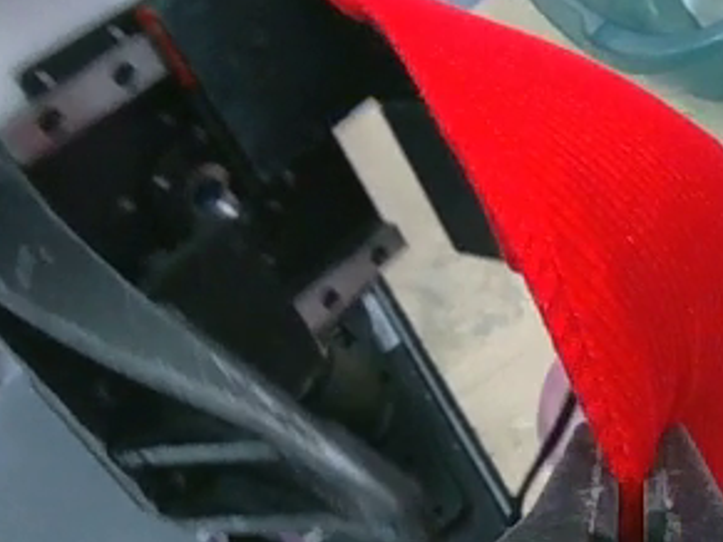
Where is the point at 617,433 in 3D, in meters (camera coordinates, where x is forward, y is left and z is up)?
(0.119, -0.029, -0.018)

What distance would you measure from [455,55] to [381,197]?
1.970 ft

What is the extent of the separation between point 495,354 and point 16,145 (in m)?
0.395

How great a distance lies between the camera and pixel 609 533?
10.1 centimetres

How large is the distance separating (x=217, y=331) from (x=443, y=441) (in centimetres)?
33.4

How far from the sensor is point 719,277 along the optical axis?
0.136m

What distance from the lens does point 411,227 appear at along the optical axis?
2.344 ft

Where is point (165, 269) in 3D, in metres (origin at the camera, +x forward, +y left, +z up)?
(0.274, 0.044, 0.000)

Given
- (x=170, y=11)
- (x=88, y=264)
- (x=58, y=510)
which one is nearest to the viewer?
(x=88, y=264)

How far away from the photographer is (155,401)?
261 mm

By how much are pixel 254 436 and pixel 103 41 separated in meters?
0.100

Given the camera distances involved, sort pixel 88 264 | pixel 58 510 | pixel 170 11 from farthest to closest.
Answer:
pixel 58 510 > pixel 170 11 > pixel 88 264

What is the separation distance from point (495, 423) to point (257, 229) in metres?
0.326

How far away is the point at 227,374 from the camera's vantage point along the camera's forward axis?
233 millimetres

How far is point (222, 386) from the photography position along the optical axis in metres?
0.232

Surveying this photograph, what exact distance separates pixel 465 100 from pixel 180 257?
0.495 ft

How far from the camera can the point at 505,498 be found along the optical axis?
0.565 meters

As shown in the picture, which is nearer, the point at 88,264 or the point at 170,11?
the point at 88,264

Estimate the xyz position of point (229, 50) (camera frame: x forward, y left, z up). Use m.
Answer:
(0.279, 0.029, 0.052)

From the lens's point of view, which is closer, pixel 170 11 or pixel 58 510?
pixel 170 11

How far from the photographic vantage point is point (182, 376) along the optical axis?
0.767 feet

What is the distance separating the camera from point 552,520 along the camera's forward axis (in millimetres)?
102
